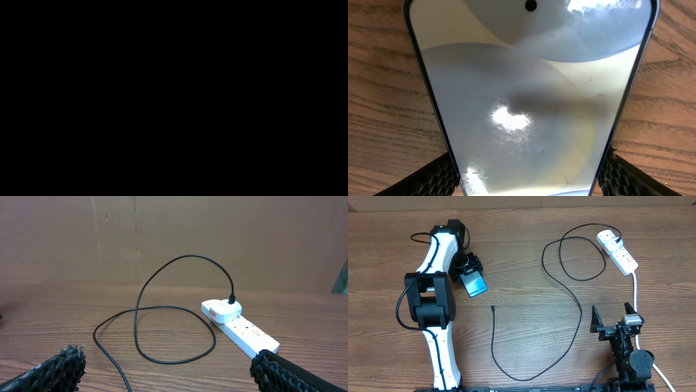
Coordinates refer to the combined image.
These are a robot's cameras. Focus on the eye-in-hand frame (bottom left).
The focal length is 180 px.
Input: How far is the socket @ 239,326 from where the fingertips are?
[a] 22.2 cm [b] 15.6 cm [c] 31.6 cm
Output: [c] 31.6 cm
